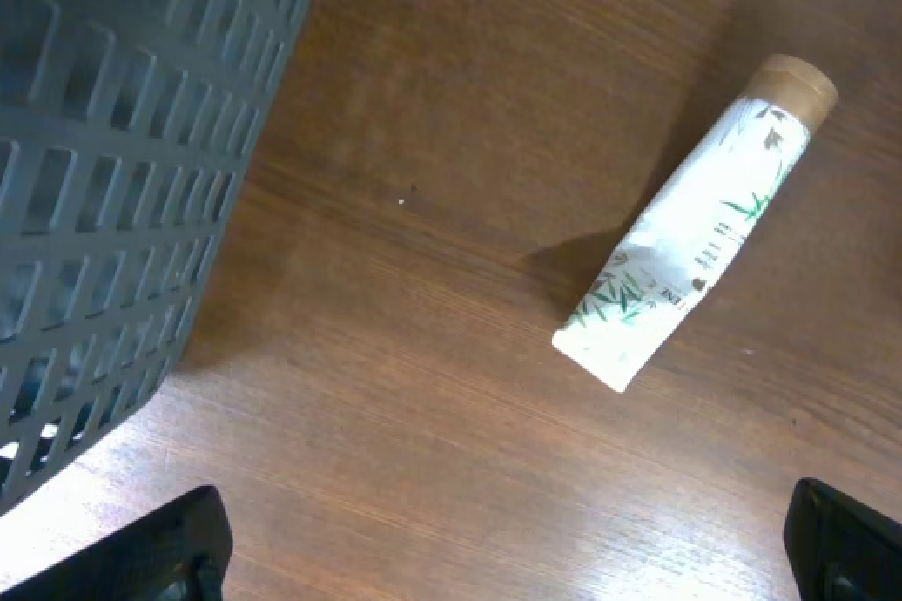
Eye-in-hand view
Question: Alignment to the grey basket near [114, 89], two components please: lateral and vertical. A rough figure will do. Spell it out.
Answer: twelve centimetres left, six centimetres up

Question: What is the projected distance from the fingertips to the grey basket near [114, 89] along the approach direction? A rough figure will do. Spell it out.
Answer: twelve centimetres

